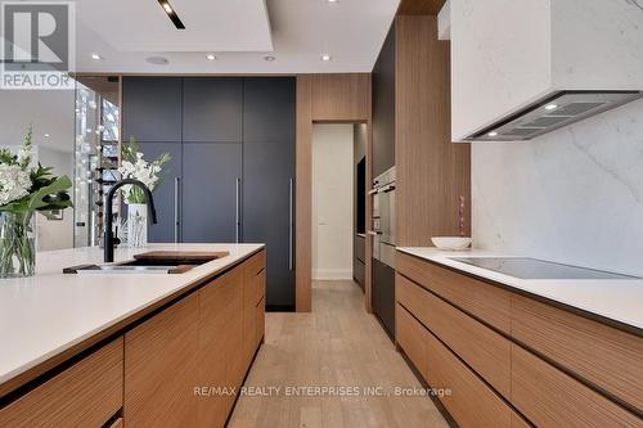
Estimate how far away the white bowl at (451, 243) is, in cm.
264.9
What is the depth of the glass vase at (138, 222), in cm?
249.0
